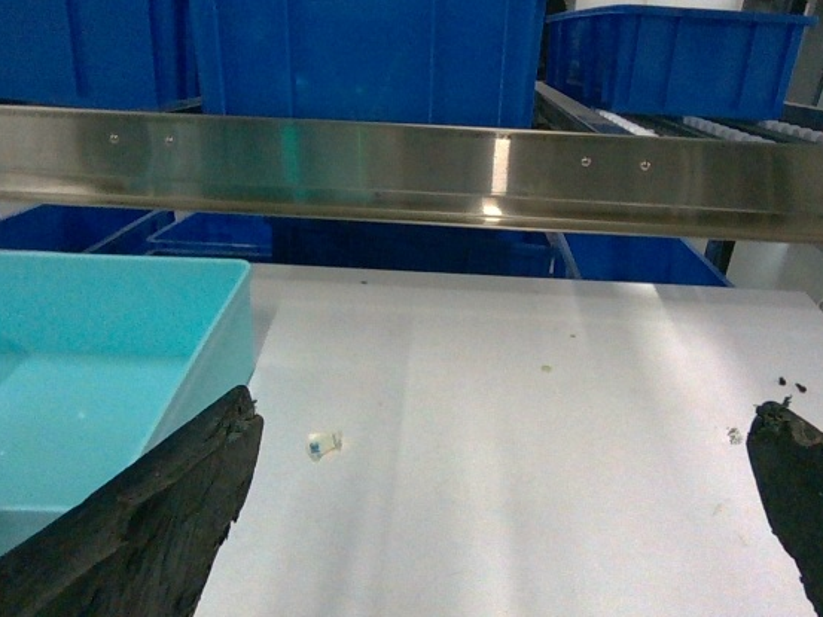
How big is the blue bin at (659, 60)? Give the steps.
Actual span ≈ 44.8 cm
Edge pixels: (548, 55), (791, 67)
Span in the image = √((791 - 548)² + (67 - 55)²) = 243 px
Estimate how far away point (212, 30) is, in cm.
56.0
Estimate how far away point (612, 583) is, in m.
0.36
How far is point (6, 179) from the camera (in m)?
0.60
